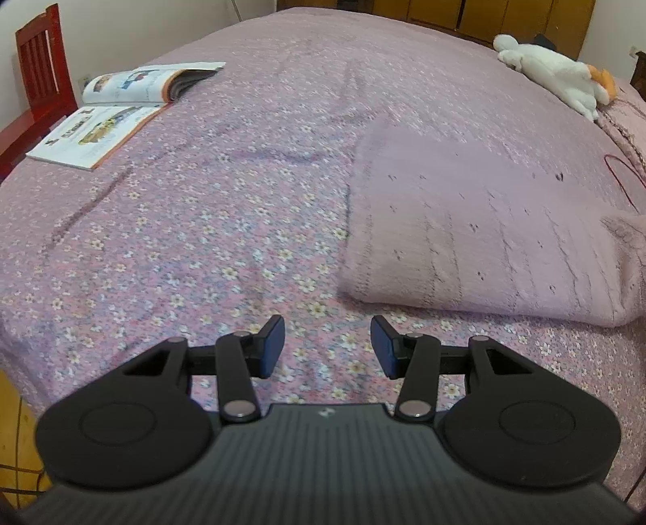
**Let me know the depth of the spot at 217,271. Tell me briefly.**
The depth is 21.7 cm.

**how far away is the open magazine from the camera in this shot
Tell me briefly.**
Maybe 38.3 cm.

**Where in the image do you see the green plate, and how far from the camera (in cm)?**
This photo doesn't show any green plate.

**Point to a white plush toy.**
556,76

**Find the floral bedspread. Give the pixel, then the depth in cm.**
201,225, 24.4 cm

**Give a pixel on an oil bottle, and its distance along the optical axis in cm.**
No oil bottle in view, so I can't say.

